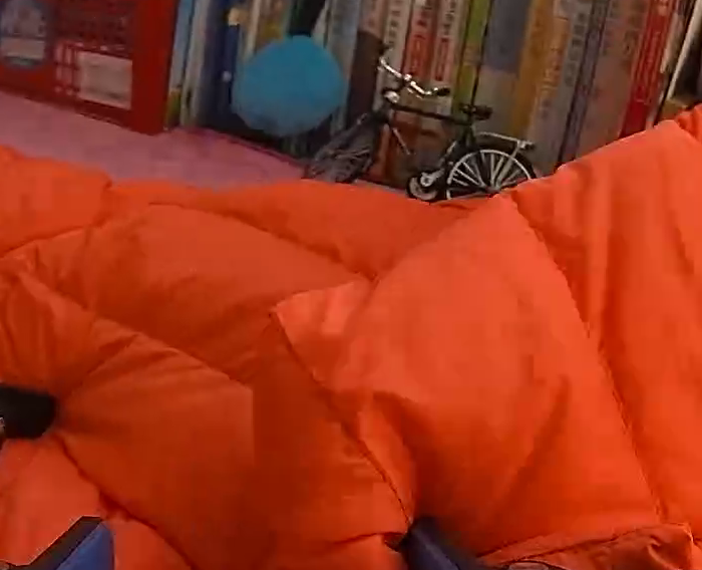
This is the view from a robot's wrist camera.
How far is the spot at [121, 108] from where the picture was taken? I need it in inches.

23.5 inches

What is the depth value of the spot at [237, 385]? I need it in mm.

233 millimeters

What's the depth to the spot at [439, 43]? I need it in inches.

20.4 inches

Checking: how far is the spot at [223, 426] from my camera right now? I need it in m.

0.222 meters

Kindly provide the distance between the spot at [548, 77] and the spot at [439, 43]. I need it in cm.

8.0 centimeters

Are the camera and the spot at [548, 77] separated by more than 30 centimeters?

Yes

